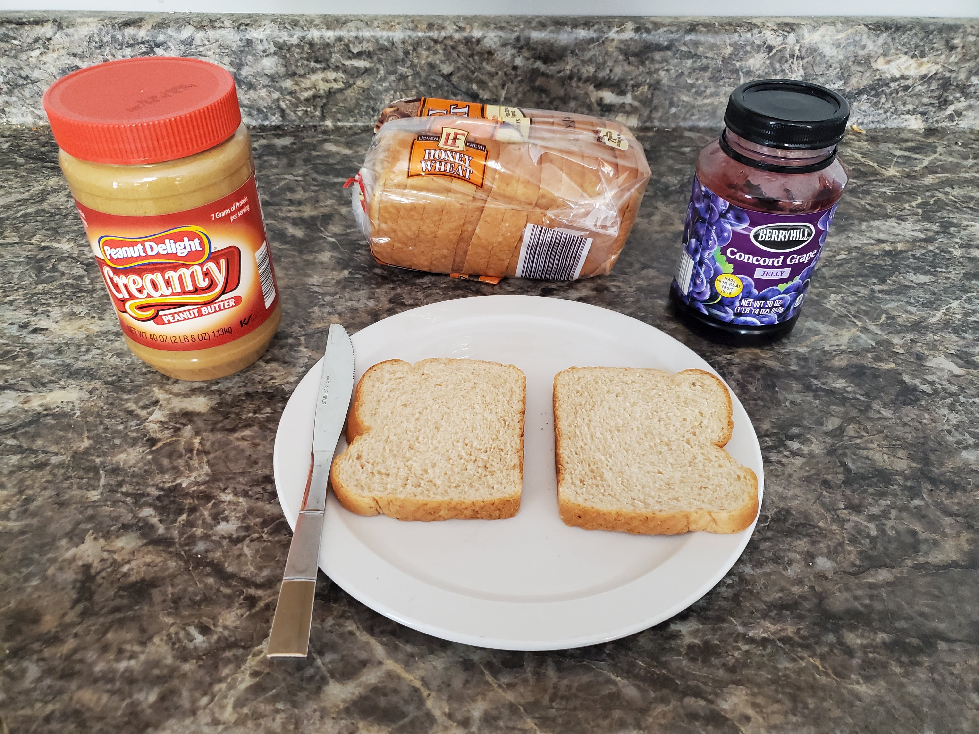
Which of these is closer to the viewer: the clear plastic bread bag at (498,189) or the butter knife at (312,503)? the butter knife
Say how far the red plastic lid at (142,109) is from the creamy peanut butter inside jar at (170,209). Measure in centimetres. 5.3 cm
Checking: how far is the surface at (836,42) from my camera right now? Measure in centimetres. 81.0 cm
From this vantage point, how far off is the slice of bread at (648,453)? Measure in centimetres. 52.2 cm
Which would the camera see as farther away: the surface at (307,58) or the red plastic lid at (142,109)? the surface at (307,58)
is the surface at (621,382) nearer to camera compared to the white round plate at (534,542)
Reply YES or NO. NO
